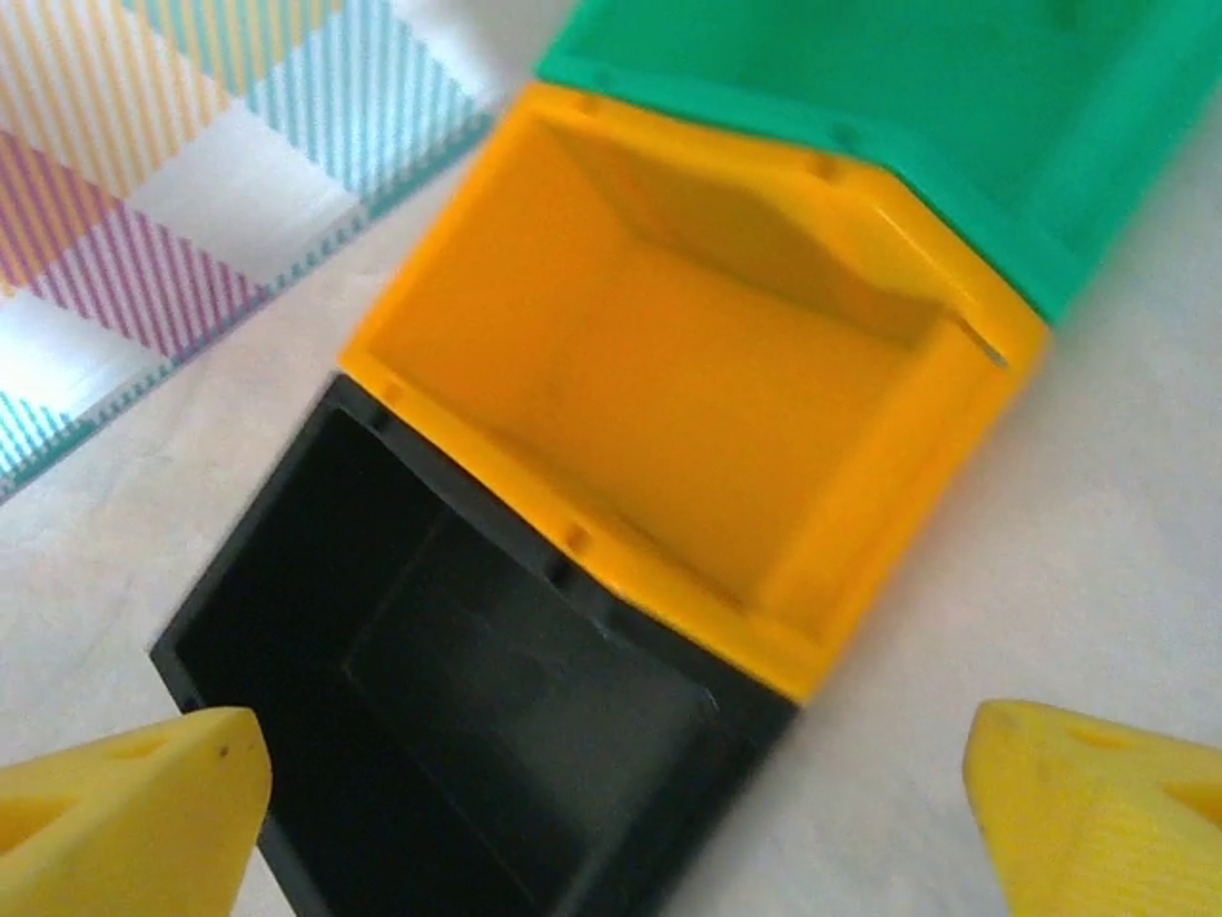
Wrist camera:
Direction check: does moving the yellow bin at (707, 344) to the black bin at (499, 744) mean going left or right in the image? -> Left.
From what you can see, is the yellow bin at (707, 344) narrow enough to fit between fingers opened to 5.4cm? -> No.
From the black bin at (499, 744), which vertical direction in the image leads to the yellow bin at (707, 344)? Say up or down. -> Up.
